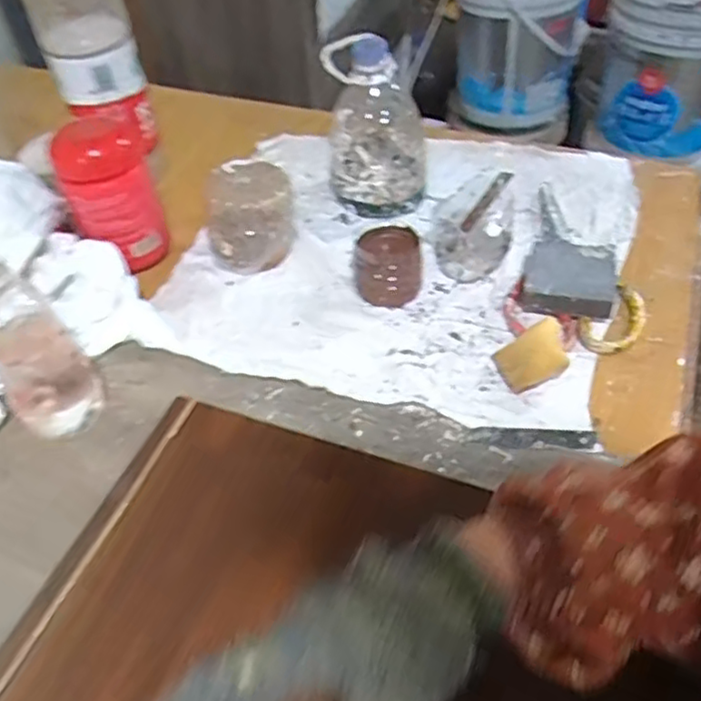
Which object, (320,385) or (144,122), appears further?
(144,122)

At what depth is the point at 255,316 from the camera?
643 millimetres

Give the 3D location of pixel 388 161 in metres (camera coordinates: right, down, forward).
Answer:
(0.039, -0.197, 0.710)

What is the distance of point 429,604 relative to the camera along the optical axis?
0.946ft

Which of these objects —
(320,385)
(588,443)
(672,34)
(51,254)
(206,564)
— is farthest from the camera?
(672,34)

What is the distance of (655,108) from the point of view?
1.52m

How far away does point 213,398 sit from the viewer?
566 mm

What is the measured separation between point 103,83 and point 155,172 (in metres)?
0.12

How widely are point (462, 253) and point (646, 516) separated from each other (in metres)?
0.38

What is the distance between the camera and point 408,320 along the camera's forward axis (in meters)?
0.63

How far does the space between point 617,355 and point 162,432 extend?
37.8 centimetres

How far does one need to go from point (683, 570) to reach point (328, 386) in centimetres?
32.0

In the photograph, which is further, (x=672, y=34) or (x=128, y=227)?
(x=672, y=34)

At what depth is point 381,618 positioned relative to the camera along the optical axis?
0.28 m

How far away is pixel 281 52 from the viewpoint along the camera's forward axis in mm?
1484

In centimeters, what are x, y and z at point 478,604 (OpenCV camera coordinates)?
(5.5, 10.9, 29.3)

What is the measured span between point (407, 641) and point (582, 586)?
0.09 meters

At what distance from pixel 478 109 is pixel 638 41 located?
0.42 meters

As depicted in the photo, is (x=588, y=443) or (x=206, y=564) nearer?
(x=206, y=564)

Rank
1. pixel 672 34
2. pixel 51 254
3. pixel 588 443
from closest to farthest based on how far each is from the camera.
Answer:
1. pixel 588 443
2. pixel 51 254
3. pixel 672 34

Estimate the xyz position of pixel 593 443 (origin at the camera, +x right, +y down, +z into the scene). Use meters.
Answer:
(0.181, 0.070, 0.511)

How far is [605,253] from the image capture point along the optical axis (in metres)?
0.61

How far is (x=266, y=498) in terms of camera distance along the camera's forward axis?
1.487 feet
